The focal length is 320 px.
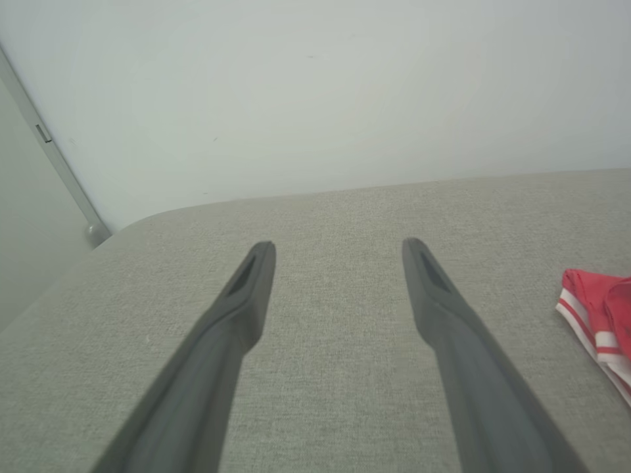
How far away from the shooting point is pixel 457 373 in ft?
0.212

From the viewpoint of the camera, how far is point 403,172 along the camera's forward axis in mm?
604

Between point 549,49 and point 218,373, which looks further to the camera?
point 549,49

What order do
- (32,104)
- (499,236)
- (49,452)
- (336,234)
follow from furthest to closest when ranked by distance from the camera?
(32,104)
(336,234)
(499,236)
(49,452)

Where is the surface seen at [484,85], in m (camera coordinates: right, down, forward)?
(0.281, -0.252, 0.494)

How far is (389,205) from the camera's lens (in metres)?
0.380

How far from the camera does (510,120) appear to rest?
0.515 m

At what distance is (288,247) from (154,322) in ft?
0.437

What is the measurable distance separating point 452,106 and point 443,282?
0.538m

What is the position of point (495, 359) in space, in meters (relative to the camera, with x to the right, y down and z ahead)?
(0.036, 0.025, 0.061)

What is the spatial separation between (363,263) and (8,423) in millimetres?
284

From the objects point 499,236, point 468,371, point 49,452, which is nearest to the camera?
point 468,371

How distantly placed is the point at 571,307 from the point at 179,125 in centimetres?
66.9

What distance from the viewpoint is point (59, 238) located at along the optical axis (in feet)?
2.350

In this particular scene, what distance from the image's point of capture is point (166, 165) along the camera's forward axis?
692mm

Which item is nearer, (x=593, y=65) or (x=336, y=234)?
(x=336, y=234)

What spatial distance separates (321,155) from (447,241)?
37.8 cm

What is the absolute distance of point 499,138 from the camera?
0.536 meters

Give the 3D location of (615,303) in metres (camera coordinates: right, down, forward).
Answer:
(0.175, 0.040, 0.164)

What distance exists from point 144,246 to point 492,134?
1.874 feet

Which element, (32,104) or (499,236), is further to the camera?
(32,104)

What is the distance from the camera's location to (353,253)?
0.305 metres

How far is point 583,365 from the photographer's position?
17.3 centimetres
